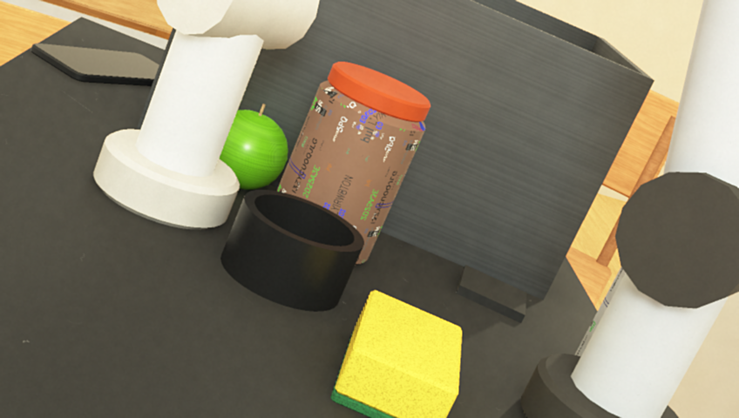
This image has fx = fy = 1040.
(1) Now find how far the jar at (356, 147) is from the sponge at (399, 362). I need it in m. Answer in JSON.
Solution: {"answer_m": 0.220}
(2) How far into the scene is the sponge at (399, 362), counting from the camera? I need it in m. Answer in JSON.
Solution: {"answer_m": 0.605}
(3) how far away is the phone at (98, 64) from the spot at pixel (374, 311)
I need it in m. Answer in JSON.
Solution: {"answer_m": 0.516}
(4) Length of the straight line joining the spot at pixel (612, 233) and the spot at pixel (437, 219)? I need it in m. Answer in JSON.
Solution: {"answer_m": 1.439}
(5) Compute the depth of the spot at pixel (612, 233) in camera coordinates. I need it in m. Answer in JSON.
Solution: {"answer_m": 2.293}
